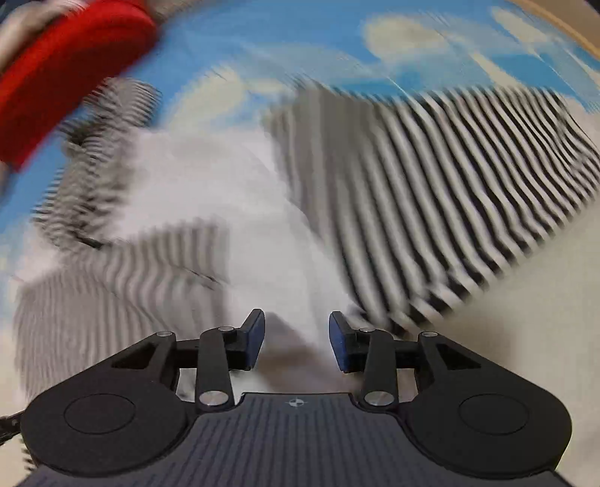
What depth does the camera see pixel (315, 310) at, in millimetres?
Pixel (315, 310) sits about 197 millimetres away.
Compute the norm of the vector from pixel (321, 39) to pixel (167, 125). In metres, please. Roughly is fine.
Somewhere around 0.29 metres.
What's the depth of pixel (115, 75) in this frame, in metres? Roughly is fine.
The camera is 0.49 metres from pixel (115, 75).
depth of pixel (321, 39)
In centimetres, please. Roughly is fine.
Close to 37 centimetres.
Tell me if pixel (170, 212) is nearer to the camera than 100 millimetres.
No
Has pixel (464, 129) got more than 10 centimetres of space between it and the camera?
Yes
